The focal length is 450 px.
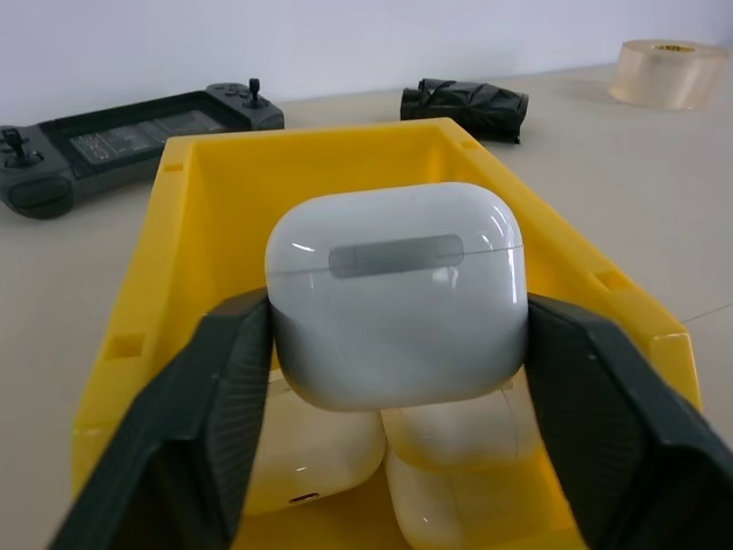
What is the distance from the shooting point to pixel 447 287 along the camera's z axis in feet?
0.29

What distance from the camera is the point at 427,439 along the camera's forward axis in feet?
0.47

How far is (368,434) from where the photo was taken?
152 millimetres

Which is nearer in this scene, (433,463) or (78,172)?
(433,463)

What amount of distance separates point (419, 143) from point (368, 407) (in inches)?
5.82

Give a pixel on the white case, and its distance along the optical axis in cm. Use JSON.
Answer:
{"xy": [394, 293], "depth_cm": 8.9}

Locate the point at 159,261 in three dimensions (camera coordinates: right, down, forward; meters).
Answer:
(-0.057, -0.004, 0.124)

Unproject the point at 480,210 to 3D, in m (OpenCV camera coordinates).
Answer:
(0.023, -0.013, 0.090)

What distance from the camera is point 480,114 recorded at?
1.402 feet

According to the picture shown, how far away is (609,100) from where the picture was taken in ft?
1.98

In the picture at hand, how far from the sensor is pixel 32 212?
12.04 inches

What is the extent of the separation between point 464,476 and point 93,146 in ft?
1.22

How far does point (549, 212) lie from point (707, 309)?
0.16 m

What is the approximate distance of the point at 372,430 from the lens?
15.3 cm

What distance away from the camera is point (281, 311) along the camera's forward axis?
0.09 m

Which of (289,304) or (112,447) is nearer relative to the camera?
(112,447)

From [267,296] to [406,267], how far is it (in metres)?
0.03

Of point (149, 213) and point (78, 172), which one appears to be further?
point (78, 172)
